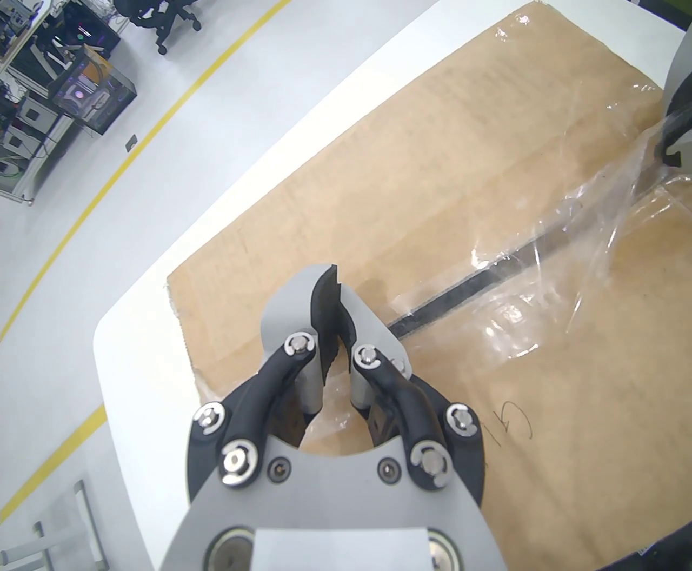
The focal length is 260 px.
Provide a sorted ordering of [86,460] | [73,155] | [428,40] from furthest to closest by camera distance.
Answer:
[73,155]
[86,460]
[428,40]

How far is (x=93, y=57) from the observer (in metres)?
1.69

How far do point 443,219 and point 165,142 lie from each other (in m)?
2.09

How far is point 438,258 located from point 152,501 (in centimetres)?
52.0

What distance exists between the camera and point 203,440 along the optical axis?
67mm

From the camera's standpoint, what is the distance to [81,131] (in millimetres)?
2172

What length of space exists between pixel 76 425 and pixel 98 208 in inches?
56.58

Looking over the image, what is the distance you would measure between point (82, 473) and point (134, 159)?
77.89 inches

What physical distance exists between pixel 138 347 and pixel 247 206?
0.31 meters

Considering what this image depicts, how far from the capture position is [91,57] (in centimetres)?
167.3

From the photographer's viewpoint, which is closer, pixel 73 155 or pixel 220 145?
pixel 220 145

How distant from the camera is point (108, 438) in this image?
1288mm

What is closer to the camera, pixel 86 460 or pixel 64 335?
pixel 86 460

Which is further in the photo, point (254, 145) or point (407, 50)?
point (254, 145)

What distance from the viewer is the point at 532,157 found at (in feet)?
0.49

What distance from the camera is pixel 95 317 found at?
151.8 cm

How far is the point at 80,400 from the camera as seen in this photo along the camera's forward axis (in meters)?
1.43

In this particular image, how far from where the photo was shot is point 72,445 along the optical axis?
1.38 metres

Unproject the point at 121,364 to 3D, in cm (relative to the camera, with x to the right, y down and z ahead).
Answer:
(-38.5, 13.6, 44.4)

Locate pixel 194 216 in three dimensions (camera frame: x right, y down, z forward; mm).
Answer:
(-765, -387, 1373)

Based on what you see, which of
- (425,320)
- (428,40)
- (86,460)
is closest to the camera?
(425,320)

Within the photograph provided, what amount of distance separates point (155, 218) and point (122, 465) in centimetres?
148.6

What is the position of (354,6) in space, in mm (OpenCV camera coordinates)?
(99, -1523, 1292)
